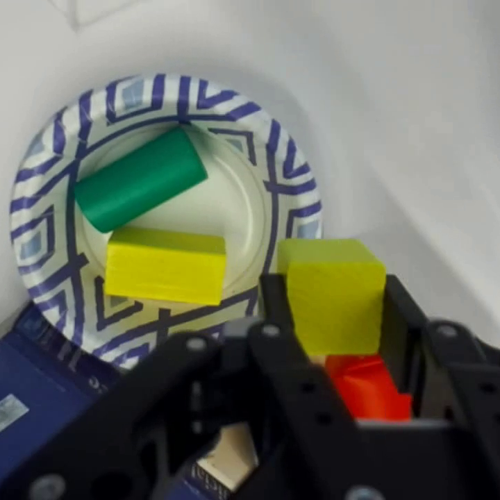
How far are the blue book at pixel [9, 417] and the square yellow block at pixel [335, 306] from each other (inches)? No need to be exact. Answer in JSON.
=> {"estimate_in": 7}
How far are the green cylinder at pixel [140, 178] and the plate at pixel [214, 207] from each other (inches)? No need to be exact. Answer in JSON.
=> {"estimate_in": 2}
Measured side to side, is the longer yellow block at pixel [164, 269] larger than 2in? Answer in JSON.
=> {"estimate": false}
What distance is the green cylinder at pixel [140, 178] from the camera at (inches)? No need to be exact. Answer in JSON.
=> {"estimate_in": 10}
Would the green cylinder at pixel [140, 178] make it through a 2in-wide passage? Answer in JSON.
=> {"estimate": true}
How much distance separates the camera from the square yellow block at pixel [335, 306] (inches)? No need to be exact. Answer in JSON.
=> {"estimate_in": 6}
